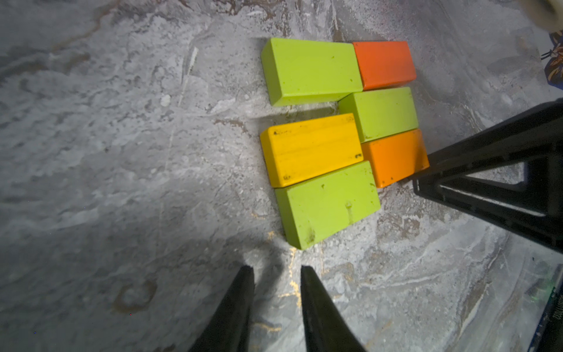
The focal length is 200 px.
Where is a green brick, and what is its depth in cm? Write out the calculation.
Position in the image: (325, 203)
Endpoints: (320, 176), (337, 231)
Size in pixels = √((337 − 320)² + (231 − 176)²) = 58 px
True size ≈ 2.9 cm
Depth = focal length × true size / size in pixels = 200 × 2.9 / 58 = 10.0 cm
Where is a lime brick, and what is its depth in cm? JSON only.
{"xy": [384, 111], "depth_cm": 12.6}
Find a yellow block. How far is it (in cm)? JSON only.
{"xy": [309, 148], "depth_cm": 10.1}
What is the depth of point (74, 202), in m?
0.073
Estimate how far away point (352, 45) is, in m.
0.123
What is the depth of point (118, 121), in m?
0.081
